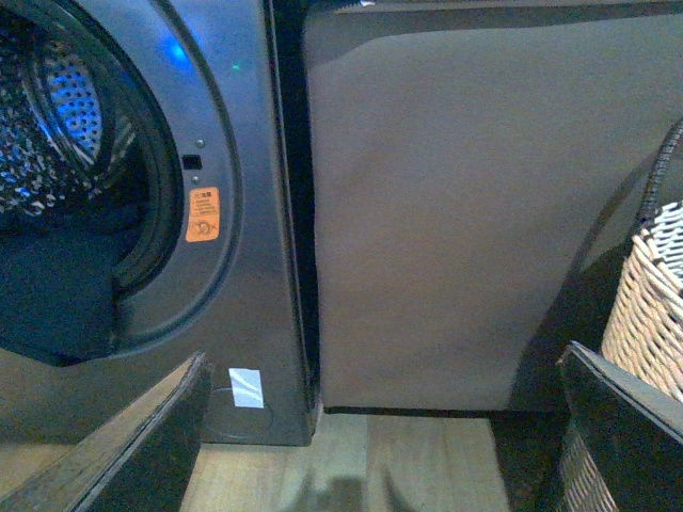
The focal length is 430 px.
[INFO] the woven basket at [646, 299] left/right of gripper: right
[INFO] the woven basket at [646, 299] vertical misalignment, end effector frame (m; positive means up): -0.12
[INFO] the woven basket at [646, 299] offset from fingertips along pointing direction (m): 0.20
